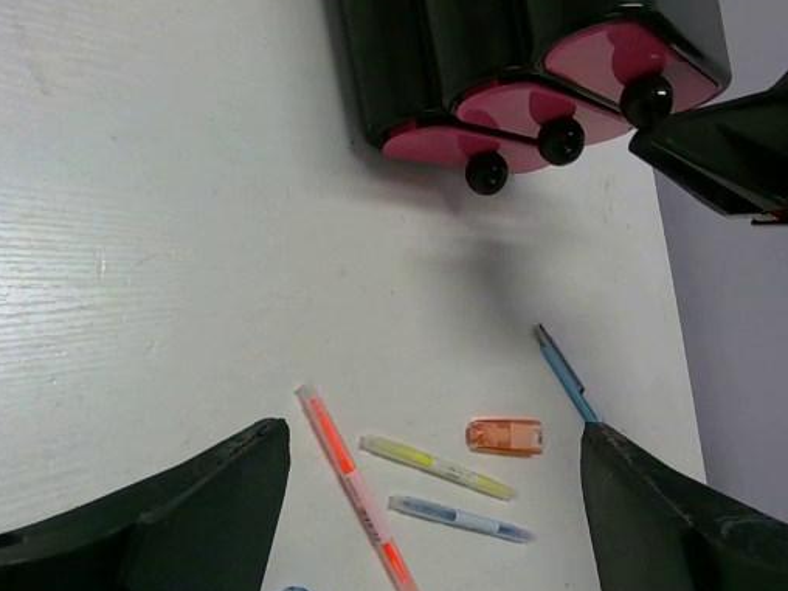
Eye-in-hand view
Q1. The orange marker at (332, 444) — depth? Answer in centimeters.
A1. about 32.9 cm

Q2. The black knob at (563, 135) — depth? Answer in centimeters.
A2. about 38.1 cm

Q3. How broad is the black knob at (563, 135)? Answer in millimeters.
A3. about 30 mm

